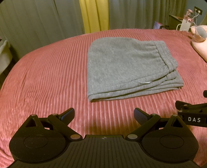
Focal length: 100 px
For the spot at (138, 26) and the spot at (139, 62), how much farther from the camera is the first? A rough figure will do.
The spot at (138, 26) is 716 mm farther back.

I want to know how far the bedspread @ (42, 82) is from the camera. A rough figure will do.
Roughly 333 mm from the viewpoint.

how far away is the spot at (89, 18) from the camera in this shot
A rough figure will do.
The depth is 596 mm.

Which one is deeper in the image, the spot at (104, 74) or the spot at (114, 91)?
Probably the spot at (104, 74).

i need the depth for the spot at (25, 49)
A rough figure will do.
The spot at (25, 49) sits about 1003 mm away.

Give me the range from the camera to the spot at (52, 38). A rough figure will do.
Roughly 945 mm from the viewpoint.

